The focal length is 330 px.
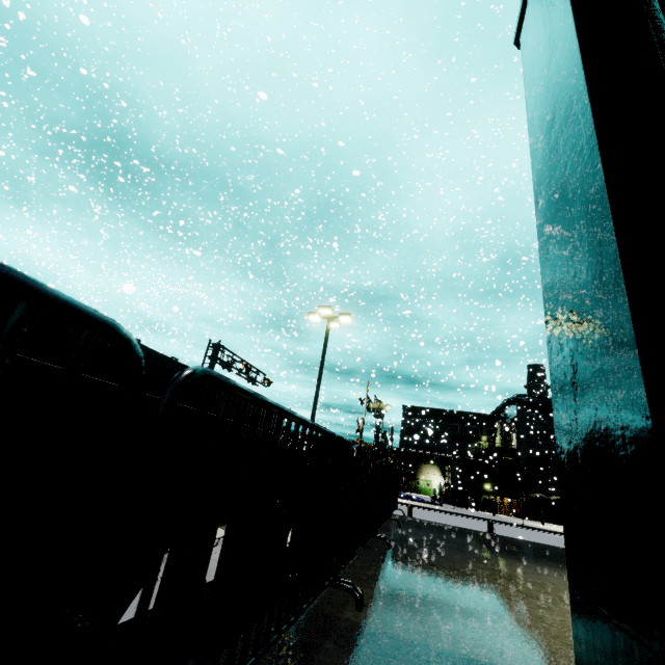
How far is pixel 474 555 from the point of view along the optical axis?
4.36 metres

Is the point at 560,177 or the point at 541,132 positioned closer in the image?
the point at 560,177

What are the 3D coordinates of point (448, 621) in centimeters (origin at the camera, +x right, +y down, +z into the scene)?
(74, 184, 212)

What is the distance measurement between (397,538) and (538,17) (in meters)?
5.80

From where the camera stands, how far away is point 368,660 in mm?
1541

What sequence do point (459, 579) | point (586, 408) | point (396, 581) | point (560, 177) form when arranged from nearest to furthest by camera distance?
1. point (586, 408)
2. point (560, 177)
3. point (396, 581)
4. point (459, 579)

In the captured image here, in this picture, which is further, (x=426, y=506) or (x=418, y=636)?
(x=426, y=506)

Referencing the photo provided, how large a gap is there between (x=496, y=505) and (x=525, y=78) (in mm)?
46969

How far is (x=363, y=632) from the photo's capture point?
1800 millimetres

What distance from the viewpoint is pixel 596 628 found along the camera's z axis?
1367 millimetres

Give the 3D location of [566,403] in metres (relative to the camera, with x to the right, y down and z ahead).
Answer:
(1.25, 0.38, 1.77)

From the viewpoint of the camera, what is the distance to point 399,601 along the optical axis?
7.66ft

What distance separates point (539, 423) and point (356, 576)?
49703 millimetres

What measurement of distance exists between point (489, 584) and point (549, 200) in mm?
3375

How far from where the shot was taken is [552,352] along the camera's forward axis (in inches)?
79.4

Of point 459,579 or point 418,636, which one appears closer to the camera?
point 418,636

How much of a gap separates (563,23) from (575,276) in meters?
1.70

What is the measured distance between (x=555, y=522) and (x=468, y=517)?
52.1 feet

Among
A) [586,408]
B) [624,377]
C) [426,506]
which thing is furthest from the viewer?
[426,506]

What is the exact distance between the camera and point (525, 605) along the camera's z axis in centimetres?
270

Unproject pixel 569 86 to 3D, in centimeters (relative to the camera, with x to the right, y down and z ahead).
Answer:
(138, -143, 194)

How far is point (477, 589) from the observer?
290 centimetres

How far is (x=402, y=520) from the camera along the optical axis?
671cm
